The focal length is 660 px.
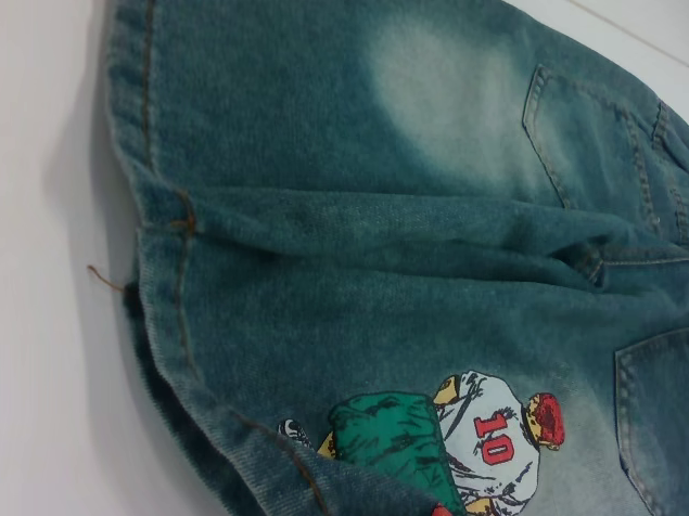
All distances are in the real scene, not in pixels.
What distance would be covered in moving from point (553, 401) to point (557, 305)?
4.6 cm

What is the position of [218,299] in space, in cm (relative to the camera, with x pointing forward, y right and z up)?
(21.4, -4.1, -1.4)

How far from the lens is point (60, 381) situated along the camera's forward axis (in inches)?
7.01

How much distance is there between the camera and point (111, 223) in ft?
0.666

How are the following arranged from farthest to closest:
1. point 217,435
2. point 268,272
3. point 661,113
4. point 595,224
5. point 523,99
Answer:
1. point 661,113
2. point 523,99
3. point 595,224
4. point 268,272
5. point 217,435

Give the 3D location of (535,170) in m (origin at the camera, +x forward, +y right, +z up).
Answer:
(0.375, 0.107, 0.049)

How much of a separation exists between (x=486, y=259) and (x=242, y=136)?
0.396ft

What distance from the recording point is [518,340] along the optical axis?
29.5cm

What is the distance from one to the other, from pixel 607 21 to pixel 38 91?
48.0 centimetres

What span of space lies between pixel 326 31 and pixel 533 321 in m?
0.161

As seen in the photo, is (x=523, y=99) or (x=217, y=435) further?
(x=523, y=99)

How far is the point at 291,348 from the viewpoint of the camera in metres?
0.226

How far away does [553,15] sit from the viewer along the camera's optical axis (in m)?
0.479

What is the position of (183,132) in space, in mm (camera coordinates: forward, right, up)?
(228, -55, 43)

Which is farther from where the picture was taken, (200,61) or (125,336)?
(200,61)

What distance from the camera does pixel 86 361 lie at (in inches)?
7.25

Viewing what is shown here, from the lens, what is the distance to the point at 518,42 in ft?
1.357

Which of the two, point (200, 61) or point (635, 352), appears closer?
point (200, 61)

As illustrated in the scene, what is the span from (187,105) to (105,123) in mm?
31

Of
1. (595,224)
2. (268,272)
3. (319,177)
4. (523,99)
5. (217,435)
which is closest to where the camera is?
(217,435)

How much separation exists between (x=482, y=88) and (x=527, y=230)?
0.113 metres

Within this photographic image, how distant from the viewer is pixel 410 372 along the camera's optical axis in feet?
0.854

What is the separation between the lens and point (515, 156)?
36.9 cm
